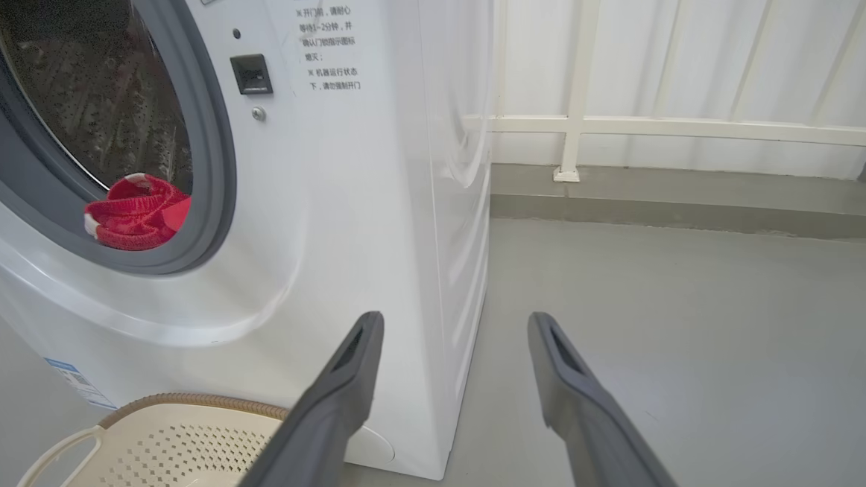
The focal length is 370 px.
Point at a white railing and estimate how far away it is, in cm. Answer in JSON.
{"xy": [675, 130], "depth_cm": 95.8}
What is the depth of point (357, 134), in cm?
20.5
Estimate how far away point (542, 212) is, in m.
1.043
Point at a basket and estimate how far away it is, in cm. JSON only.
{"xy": [161, 457], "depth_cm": 46.0}
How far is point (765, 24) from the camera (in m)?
0.787
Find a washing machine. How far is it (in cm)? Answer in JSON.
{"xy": [384, 220], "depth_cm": 23.6}
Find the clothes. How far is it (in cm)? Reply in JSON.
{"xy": [138, 214], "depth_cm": 36.9}
